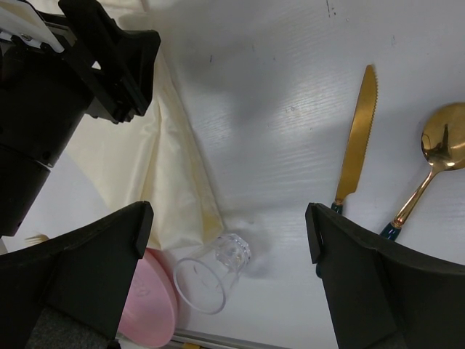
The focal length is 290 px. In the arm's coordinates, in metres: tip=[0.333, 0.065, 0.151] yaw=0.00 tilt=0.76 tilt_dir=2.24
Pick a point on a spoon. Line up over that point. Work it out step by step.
Spoon: pixel (437, 150)
Spot straight below the gripper: (309, 155)
Gap right in the image ≈ 0.095 m
Gap up in the image ≈ 0.018 m
Image right, in the arm's axes = (cos(yaw), sin(yaw)) = (cos(0.00), sin(0.00)) = (1.000, 0.000)
Image up, in the arm's axes = (-sin(yaw), cos(yaw)) = (0.000, 1.000)
Move = gap right × image right + gap up × image up = 0.095 × (1.000, 0.000) + 0.018 × (0.000, 1.000) = (0.095, 0.018) m
Goal = tip + move = (0.333, 0.065) + (0.095, 0.018) = (0.428, 0.083) m
Distance to move = √(0.095² + 0.018²) = 0.097 m
Lined up before the move (within 0.02 m)? 0.097 ≥ 0.02, so no
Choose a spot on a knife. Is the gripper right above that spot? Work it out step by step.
Knife: pixel (355, 138)
Spot straight below the gripper: (309, 155)
Gap right in the image ≈ 0.038 m
Gap up in the image ≈ 0.020 m
Image right, in the arm's axes = (cos(yaw), sin(yaw)) = (cos(0.00), sin(0.00)) = (1.000, 0.000)
Image up, in the arm's axes = (-sin(yaw), cos(yaw)) = (0.000, 1.000)
Move = gap right × image right + gap up × image up = 0.038 × (1.000, 0.000) + 0.020 × (0.000, 1.000) = (0.038, 0.020) m
Goal = tip + move = (0.333, 0.065) + (0.038, 0.020) = (0.371, 0.085) m
Distance to move = √(0.038² + 0.020²) = 0.043 m
Lined up (within 0.02 m)? 0.043 ≥ 0.02, so no
